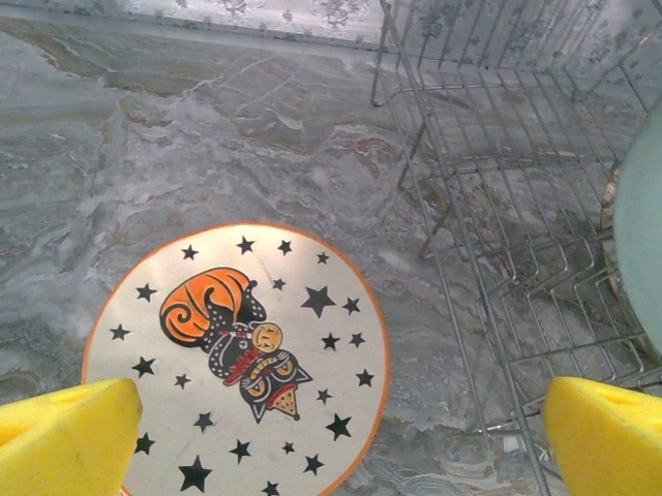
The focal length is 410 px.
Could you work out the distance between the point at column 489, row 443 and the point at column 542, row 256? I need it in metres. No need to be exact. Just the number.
0.19
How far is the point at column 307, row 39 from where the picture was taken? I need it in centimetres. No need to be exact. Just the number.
49
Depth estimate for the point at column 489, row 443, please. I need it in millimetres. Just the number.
325
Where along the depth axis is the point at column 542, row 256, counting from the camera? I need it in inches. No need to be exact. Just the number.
16
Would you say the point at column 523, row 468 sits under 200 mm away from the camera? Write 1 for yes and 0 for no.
0
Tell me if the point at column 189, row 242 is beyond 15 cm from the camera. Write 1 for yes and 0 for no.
1
